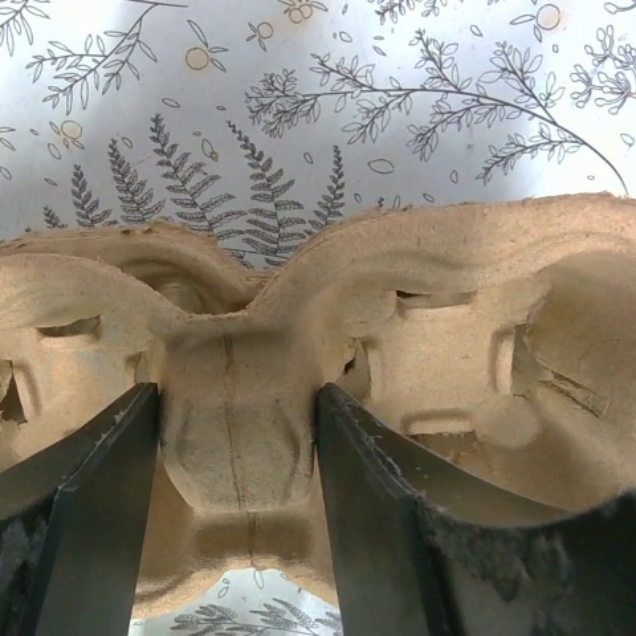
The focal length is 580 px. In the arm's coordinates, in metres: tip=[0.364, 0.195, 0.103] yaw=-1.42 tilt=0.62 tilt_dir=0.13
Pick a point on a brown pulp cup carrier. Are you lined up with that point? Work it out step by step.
Brown pulp cup carrier: at (528, 323)
Spot straight below the gripper: (235, 394)
Gap right in the picture ≈ 0.078 m
Gap up in the picture ≈ 0.018 m
Picture right, in the arm's axes = (cos(yaw), sin(yaw)) = (cos(-1.42), sin(-1.42)) = (0.150, -0.989)
Picture up, in the arm's axes = (-sin(yaw), cos(yaw)) = (0.989, 0.150)
Move = gap right · picture right + gap up · picture up = 0.078 · (0.150, -0.989) + 0.018 · (0.989, 0.150) = (0.030, -0.074) m
New position = tip + move = (0.364, 0.195) + (0.030, -0.074) = (0.394, 0.121) m
Length of the move = √(0.030² + (-0.074)²) = 0.080 m
Lined up (within 0.02 m)? 0.080 ≥ 0.02, so no
